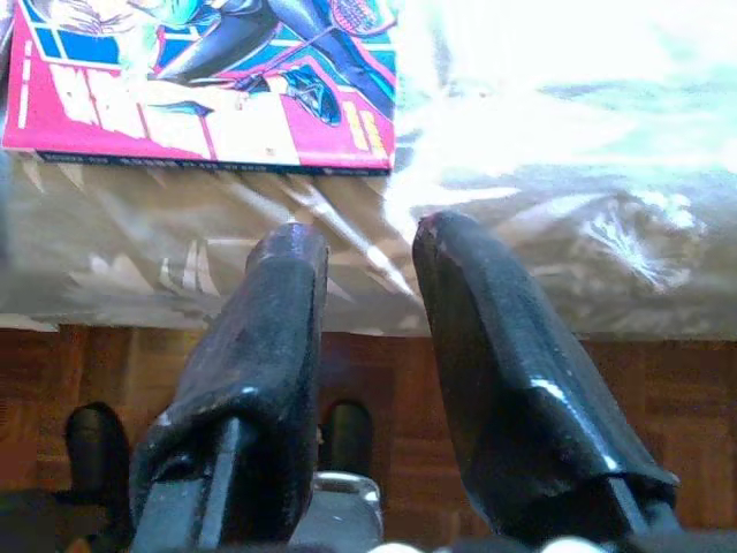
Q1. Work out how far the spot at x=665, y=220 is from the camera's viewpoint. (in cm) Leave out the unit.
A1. 27.2

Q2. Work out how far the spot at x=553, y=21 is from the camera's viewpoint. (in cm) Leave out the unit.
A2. 27.1

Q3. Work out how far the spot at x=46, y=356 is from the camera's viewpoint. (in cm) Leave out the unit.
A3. 84.0

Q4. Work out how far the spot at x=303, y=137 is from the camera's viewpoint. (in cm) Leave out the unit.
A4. 24.5

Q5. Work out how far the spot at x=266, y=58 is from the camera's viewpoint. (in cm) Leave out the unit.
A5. 24.7

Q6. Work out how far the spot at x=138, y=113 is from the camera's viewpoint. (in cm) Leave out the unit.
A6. 24.3

